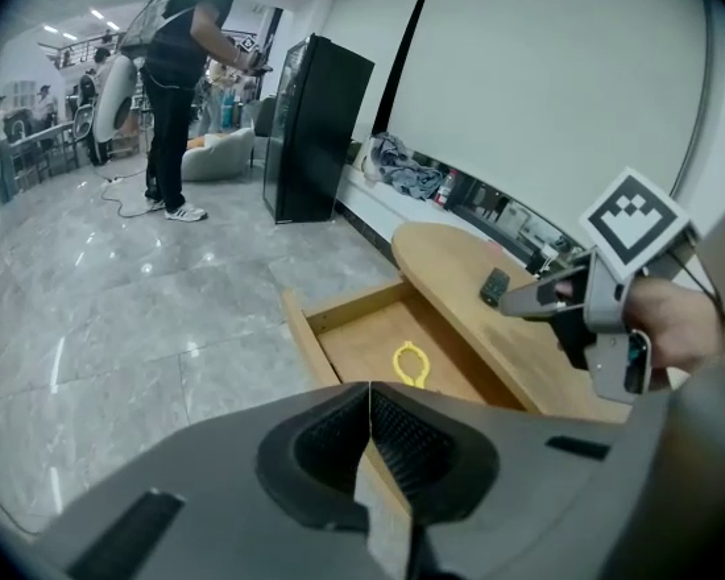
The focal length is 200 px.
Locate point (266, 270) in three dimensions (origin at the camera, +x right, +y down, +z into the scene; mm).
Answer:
(-435, -85, 849)

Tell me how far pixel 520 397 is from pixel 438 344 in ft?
0.56

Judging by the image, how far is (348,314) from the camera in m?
0.33

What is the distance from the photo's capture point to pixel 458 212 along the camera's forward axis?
107.4 centimetres

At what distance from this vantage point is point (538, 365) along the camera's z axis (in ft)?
0.73

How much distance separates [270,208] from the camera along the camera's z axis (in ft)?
3.93

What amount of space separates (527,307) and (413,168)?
117.0 cm

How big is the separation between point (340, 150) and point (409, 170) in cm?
43.8

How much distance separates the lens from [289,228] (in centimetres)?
116.9

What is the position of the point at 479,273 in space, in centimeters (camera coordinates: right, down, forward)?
(24.7, -3.4, 38.2)

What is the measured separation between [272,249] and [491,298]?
3.248ft

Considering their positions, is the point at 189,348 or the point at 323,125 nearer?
the point at 189,348

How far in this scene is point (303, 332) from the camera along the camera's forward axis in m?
0.23

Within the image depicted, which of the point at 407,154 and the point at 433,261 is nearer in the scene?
the point at 433,261

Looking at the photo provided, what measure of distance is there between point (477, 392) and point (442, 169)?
1.24 m

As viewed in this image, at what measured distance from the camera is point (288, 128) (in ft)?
2.68

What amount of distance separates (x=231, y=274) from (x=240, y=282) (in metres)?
0.07

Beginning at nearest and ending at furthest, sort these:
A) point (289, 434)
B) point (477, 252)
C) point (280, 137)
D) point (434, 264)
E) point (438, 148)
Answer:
point (289, 434) → point (434, 264) → point (477, 252) → point (280, 137) → point (438, 148)

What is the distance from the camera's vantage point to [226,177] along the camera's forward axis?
4.901 feet

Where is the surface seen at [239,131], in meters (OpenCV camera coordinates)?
(-1.195, -1.511, 1.396)

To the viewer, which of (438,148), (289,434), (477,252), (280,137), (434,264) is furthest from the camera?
(438,148)

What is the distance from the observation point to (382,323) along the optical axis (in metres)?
0.36

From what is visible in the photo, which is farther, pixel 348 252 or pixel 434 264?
pixel 348 252
